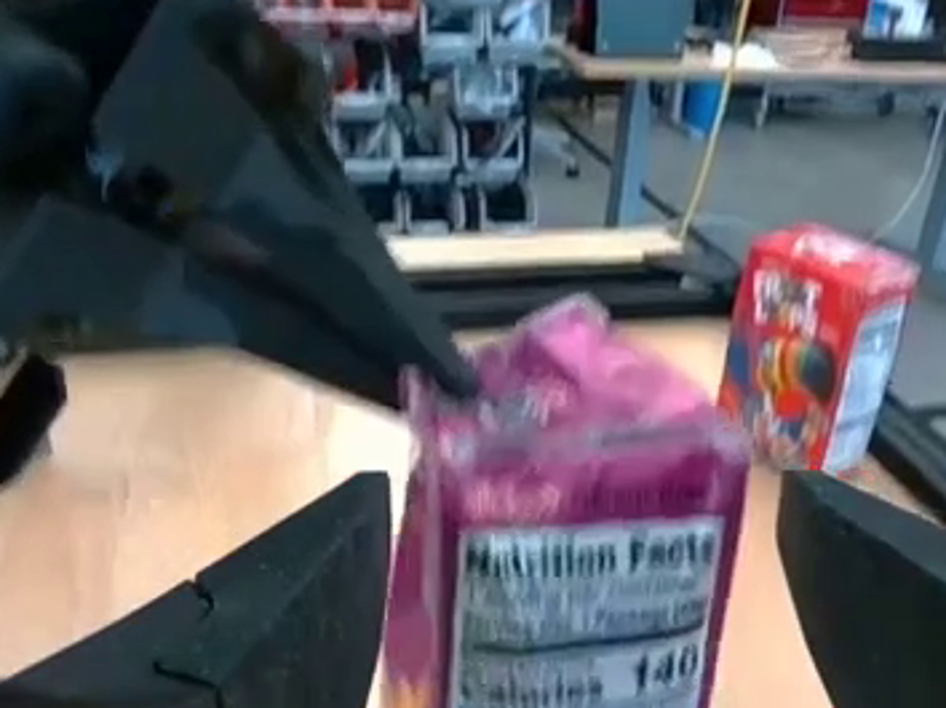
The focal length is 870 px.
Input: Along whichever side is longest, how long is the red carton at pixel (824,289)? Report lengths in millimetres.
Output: Maybe 122 mm.
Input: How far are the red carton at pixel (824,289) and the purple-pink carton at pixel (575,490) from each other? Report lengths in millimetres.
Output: About 340 mm apart.
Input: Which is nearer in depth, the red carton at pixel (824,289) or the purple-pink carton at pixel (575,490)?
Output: Should be the purple-pink carton.
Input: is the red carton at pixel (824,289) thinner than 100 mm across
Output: Yes
